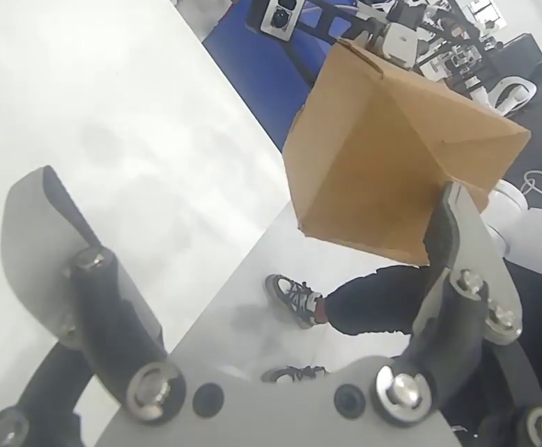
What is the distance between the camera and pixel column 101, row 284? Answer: Looking through the camera, pixel column 101, row 284 is about 7.6 cm away.
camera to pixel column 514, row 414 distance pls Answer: The distance from the camera to pixel column 514, row 414 comes out to 7.1 cm.
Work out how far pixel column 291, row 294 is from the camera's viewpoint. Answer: The camera is separated from pixel column 291, row 294 by 145.3 cm.
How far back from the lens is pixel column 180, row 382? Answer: In camera coordinates, pixel column 180, row 382 has a depth of 6.7 cm.
